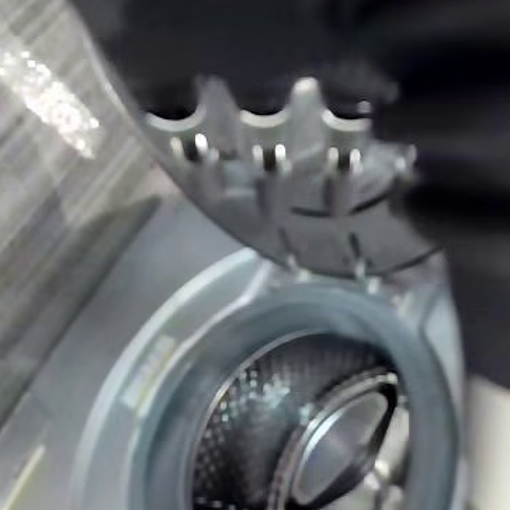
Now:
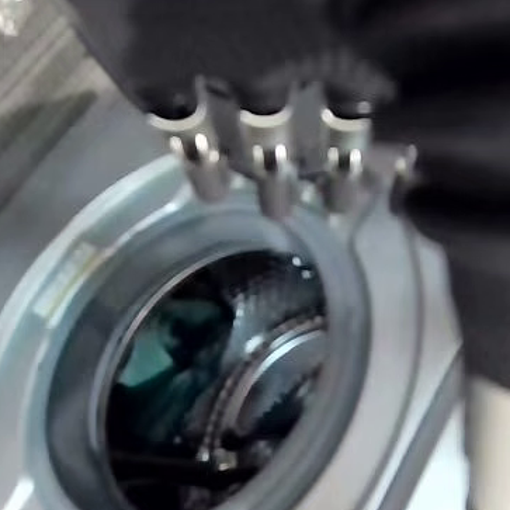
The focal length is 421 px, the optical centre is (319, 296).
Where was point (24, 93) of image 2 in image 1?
[101, 204]
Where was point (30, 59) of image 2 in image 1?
[105, 174]
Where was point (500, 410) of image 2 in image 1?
on the gripper
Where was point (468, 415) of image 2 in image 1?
on the gripper
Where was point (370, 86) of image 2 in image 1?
on the gripper
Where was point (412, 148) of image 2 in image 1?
on the gripper
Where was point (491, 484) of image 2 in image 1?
on the gripper
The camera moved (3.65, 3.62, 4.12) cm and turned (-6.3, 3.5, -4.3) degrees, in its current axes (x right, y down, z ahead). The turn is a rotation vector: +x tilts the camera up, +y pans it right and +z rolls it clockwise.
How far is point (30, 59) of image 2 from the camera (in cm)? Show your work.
Same point in image 1: (105, 174)
Lens distortion: small
Corrected for the turn = (105, 174) rotated by (6.3, -3.5, 4.3) degrees = (74, 98)
Shift in x = 74 − 30 = 44 px
Pixels from centre = 74 − 319 = -245 px
Depth = (focal length × move right − pixels from centre × move ahead) ÷ shift = (421 × 3.65 − (-245) × 4.12) ÷ 44 = (1536.65 − (-1009.4)) ÷ 44 = 2546.05 ÷ 44 = 57.9 cm
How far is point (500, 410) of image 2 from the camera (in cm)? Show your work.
Same point in image 1: it moves with the camera, so can't triangulate
Estimated depth ≈ 6.6 cm
